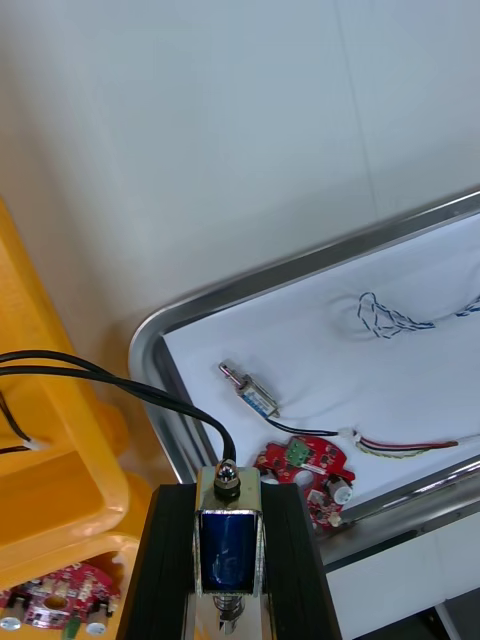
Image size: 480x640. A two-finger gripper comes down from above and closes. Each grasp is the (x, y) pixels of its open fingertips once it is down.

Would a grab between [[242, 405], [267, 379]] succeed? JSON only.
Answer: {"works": true}

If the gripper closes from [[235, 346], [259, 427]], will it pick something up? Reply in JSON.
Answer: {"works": false, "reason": "blocked"}

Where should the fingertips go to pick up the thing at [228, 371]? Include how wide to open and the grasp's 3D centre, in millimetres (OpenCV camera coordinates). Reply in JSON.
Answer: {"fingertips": [[229, 402], [264, 369]], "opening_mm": 35, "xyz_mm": [12, 54, 284]}

